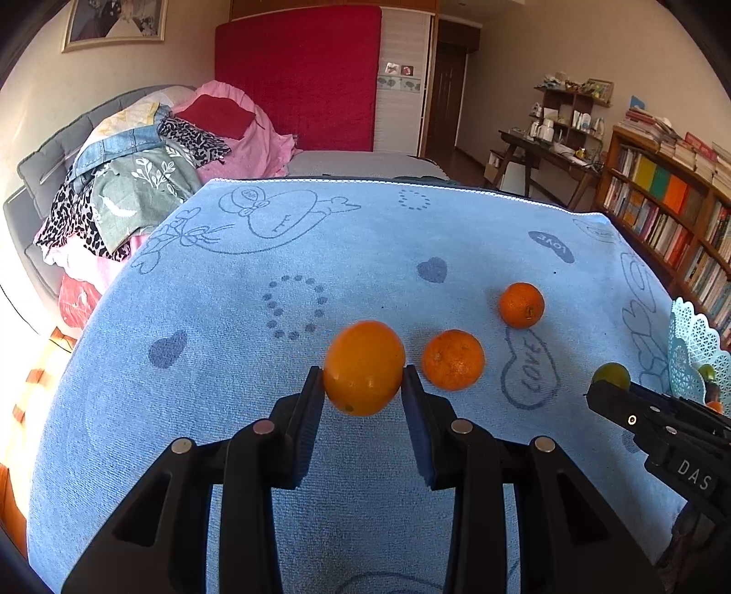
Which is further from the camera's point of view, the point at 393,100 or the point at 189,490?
the point at 393,100

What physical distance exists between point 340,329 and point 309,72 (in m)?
3.043

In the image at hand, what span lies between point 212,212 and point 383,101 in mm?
3119

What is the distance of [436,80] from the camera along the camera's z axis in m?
3.863

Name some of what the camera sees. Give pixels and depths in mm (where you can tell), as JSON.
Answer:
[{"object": "basket", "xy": [685, 337]}, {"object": "blue towel", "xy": [320, 256], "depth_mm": 256}]

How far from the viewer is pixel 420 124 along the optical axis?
2.776m

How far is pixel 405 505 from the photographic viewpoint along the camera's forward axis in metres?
0.118

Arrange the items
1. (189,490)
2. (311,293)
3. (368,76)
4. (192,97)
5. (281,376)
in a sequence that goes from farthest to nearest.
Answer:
(368,76)
(192,97)
(311,293)
(281,376)
(189,490)

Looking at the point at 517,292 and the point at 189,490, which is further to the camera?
the point at 517,292

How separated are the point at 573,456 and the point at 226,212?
1.394ft

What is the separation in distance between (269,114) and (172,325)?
305.0 centimetres

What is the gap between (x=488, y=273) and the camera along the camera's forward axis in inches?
10.36

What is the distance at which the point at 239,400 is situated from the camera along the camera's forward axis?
5.99 inches

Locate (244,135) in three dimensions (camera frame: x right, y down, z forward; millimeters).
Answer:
(-657, -920, 1263)

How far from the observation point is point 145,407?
0.134 metres

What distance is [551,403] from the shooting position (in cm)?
16.3

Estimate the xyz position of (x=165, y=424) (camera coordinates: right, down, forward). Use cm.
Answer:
(-12.2, 7.6, 13.0)

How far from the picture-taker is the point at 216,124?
1.151m
